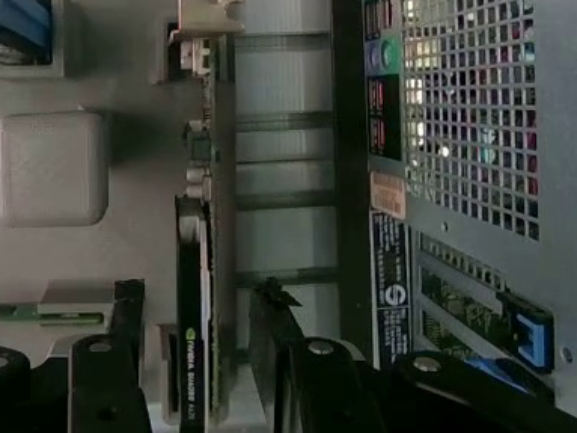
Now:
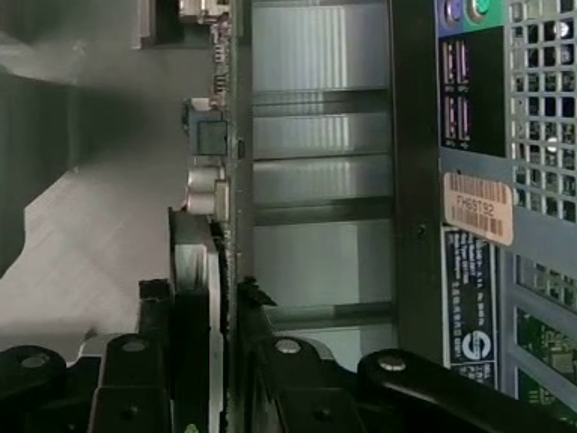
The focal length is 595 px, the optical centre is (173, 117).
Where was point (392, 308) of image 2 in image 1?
[337, 271]
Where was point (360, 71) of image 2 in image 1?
[313, 99]
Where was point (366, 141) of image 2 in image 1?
[318, 149]
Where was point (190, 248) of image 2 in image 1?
[189, 218]
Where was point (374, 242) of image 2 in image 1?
[323, 222]
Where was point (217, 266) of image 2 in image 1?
[205, 229]
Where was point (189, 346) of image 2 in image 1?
[190, 277]
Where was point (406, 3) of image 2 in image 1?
[343, 52]
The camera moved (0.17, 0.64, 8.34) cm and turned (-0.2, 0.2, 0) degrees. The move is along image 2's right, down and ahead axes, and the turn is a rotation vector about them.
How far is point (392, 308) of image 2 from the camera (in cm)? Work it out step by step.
Same point in image 1: (337, 271)
Lens distortion: small
With the camera's turn undone = (337, 271) rotated by (0.2, -0.2, 0) degrees = (335, 269)
Parallax in x = 335 − 392 = -57 px
Pixels from centre = 335 − 173 = 162 px
Depth = (focal length × move right − pixels from centre × move ahead) ÷ parallax = (595 × 0.17 − 162 × 8.34) ÷ (-57) = (101.15 − 1351.08) ÷ (-57) = -1249.93 ÷ (-57) = 21.9 cm
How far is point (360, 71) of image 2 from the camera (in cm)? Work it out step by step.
Same point in image 1: (313, 99)
Lens distortion: small
With the camera's turn undone = (313, 99) rotated by (0.2, -0.2, 0) degrees = (311, 97)
Parallax in x = 311 − 360 = -49 px
Pixels from centre = 311 − 173 = 138 px
Depth = (focal length × move right − pixels from centre × move ahead) ÷ parallax = (595 × 0.17 − 138 × 8.34) ÷ (-49) = (101.15 − 1150.92) ÷ (-49) = -1049.77 ÷ (-49) = 21.4 cm
